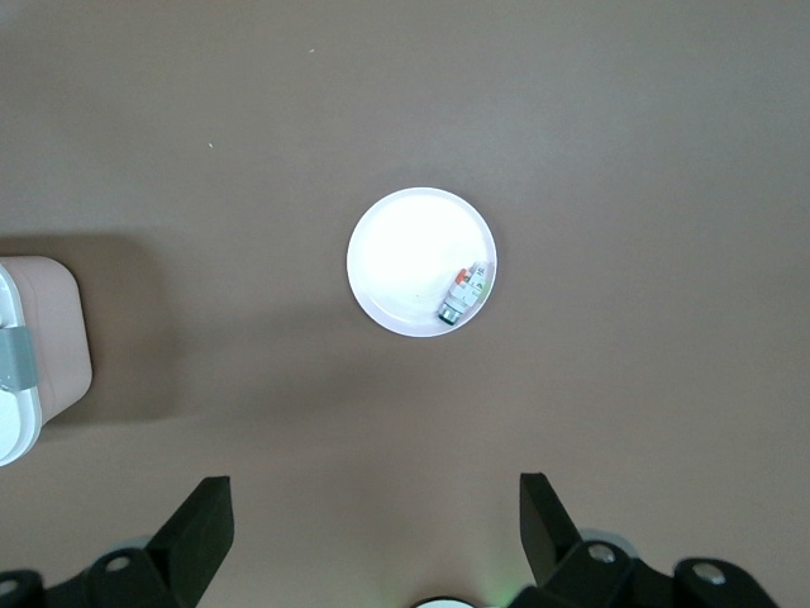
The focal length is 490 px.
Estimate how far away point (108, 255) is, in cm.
62.7
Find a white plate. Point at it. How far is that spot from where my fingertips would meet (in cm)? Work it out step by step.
Where the fingertips would meet: pixel (375, 484), depth ≈ 16.4 cm
White plate: pixel (420, 234), depth ≈ 61.2 cm
Ahead = object depth − fingertip depth = 61.2 − 16.4 = 44.8 cm
Right of the fingertips ≈ 2.7 cm
Down from the fingertips ≈ -14.8 cm
Total distance = √(ahead² + right² + down²) = √(44.8² + 2.7² + (-14.8)²) = 47.3 cm
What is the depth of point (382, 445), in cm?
66.4
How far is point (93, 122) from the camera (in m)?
0.599
